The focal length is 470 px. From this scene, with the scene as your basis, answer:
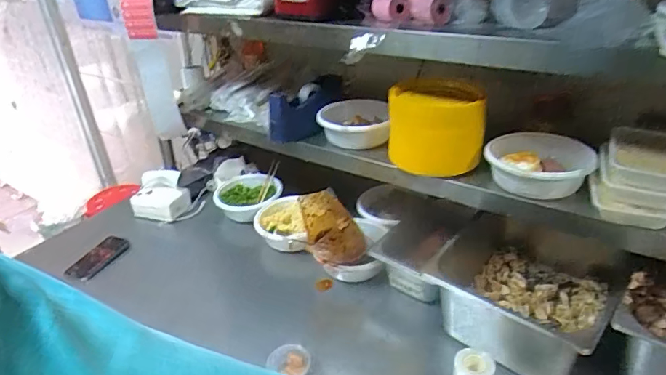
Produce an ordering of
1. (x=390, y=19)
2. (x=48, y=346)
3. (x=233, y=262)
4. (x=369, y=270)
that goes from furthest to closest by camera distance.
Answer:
1. (x=233, y=262)
2. (x=369, y=270)
3. (x=390, y=19)
4. (x=48, y=346)

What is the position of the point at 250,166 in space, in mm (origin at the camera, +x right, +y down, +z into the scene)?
(-234, -59, 1327)

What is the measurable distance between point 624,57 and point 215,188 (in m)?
1.00

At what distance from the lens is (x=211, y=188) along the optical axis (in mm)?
1308

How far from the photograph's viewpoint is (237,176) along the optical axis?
4.348 feet

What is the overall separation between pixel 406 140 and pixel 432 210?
23.3 cm

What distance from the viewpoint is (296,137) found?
3.471ft

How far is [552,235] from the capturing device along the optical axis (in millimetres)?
965

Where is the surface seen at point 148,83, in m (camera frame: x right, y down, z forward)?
(-0.468, -0.263, 1.190)

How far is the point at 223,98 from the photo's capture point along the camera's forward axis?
1263mm

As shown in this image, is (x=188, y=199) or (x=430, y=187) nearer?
(x=430, y=187)

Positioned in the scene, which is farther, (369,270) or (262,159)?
(262,159)

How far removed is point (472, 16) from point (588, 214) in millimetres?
357

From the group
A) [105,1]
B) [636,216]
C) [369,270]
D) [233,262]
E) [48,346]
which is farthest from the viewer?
[105,1]

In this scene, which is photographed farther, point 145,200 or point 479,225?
point 145,200

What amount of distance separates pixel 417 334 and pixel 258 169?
63.4 centimetres

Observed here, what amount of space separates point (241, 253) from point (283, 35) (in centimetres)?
57.1

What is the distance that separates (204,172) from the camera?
1.52 metres

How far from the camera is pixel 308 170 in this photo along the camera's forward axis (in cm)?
121.6

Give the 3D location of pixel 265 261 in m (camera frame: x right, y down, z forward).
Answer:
(-0.169, 0.185, 1.164)

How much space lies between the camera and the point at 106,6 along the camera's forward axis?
6.210ft

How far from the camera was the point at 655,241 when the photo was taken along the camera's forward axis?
695mm

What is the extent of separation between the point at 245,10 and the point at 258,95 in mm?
229
